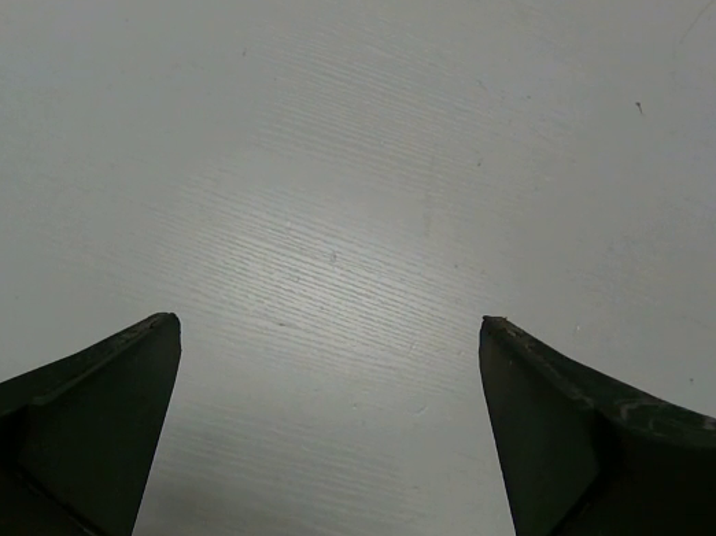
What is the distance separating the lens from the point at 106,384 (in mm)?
106

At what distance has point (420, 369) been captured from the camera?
12.91 inches

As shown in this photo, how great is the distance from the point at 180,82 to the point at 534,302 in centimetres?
26.5

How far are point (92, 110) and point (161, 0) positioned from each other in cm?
8.7

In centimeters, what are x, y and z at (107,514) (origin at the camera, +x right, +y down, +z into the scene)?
(-5.0, 5.0, 10.6)

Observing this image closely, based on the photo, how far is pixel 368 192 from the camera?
34.3cm

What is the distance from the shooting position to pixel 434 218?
34.9 centimetres

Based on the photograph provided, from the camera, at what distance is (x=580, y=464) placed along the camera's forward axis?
85mm

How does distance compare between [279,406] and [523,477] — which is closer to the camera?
[523,477]

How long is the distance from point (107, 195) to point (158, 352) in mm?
212

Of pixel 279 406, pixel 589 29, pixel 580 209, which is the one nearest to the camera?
pixel 279 406

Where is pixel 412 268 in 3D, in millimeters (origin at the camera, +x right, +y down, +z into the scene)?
(34, 0, 340)

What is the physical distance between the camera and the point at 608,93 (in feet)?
1.301

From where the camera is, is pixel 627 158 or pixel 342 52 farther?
pixel 627 158

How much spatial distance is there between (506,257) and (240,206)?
0.174 meters

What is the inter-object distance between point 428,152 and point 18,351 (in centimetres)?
27.1

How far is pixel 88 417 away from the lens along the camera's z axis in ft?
0.323

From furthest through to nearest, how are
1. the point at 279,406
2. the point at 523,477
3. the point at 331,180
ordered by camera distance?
1. the point at 331,180
2. the point at 279,406
3. the point at 523,477

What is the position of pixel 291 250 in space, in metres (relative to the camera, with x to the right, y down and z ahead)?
(-0.040, -0.011, 0.326)

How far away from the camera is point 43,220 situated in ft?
0.987

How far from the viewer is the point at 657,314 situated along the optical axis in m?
0.369

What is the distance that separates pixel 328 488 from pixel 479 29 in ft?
1.061

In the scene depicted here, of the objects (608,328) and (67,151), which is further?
(608,328)
